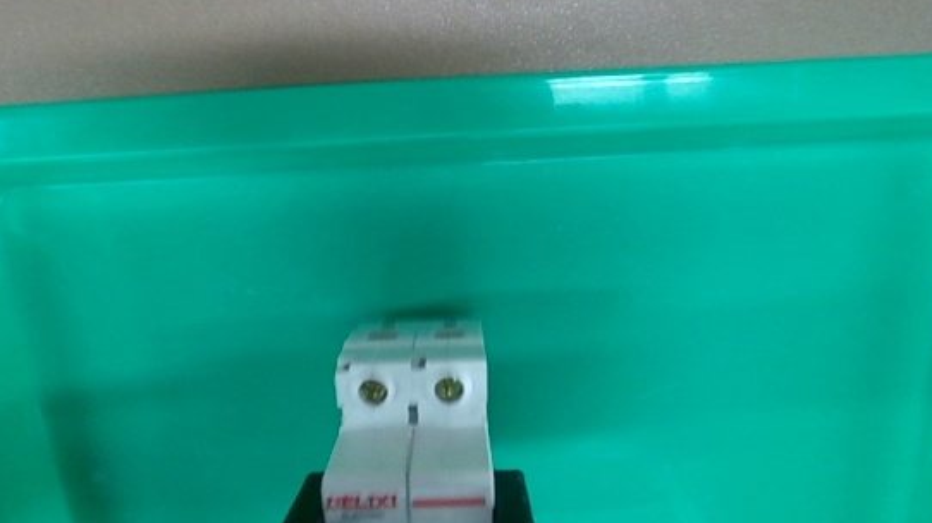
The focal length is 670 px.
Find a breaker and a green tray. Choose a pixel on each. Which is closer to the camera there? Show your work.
Breaker: at (406, 489), depth ~ 14.5 cm
Green tray: at (731, 270), depth ~ 20.4 cm
Comparison: 14.5 < 20.4
Answer: breaker
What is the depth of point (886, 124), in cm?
17.9
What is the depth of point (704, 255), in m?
0.203
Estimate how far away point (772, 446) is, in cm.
22.3
